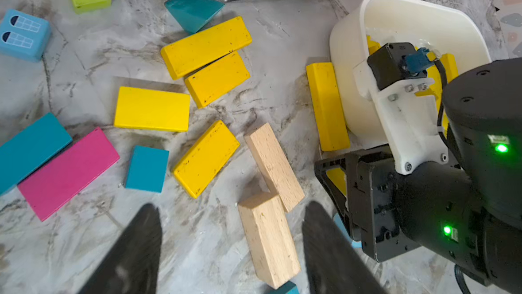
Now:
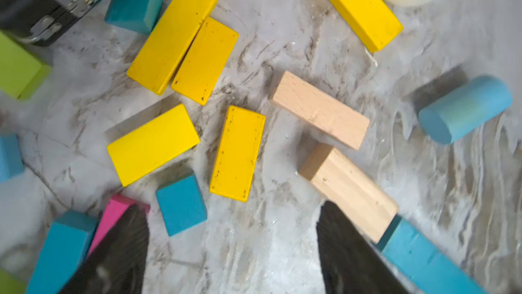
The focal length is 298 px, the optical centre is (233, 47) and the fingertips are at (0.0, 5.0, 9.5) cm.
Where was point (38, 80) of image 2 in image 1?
[97, 6]
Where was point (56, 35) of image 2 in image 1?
out of view
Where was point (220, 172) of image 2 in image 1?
[189, 162]
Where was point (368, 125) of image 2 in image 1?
[302, 198]
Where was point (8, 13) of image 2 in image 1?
out of view
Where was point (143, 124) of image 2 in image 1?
[154, 89]
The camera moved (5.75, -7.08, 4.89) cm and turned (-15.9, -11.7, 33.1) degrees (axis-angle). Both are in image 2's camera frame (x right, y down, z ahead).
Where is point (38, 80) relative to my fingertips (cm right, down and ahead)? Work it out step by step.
Match in image 1: (97, 6)
Lens distortion: small
Corrected for the turn = (97, 6) rotated by (15.9, 11.7, -33.1) degrees = (135, -8)
Shift in x = 135 - 38 = 97 px
Pixels from centre = 135 - 233 = -98 px
Depth = (focal length * move right - pixels from centre * move ahead) / shift = (298 * 5.75 - (-98) * 4.89) / 97 = (1713.5 - (-479.22)) / 97 = 2192.72 / 97 = 22.6 cm
Right of the camera ≈ -14.8 cm
Down from the camera ≈ 2.2 cm
From the fingertips = (right, down, depth) - fingertips = (-14.8, 2.2, 22.6) - (0.0, 5.0, 9.5) = (-14.8, -2.8, 13.1) cm
Is that point where the fingertips would close? no
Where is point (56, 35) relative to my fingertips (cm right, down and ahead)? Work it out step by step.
Match in image 1: out of view, so can't triangulate
Depth ≈ 22.1 cm
Right of the camera = (x - centre x) * depth / focal length = (56 - 233) * 22.1 / 298 = -13.1 cm
Down from the camera = (y - centre y) * depth / focal length = (35 - 47) * 22.1 / 298 = -0.9 cm
From the fingertips = (right, down, depth) - fingertips = (-13.1, -0.9, 22.1) - (0.0, 5.0, 9.5) = (-13.1, -5.9, 12.6) cm
Is that point where the fingertips would close? no
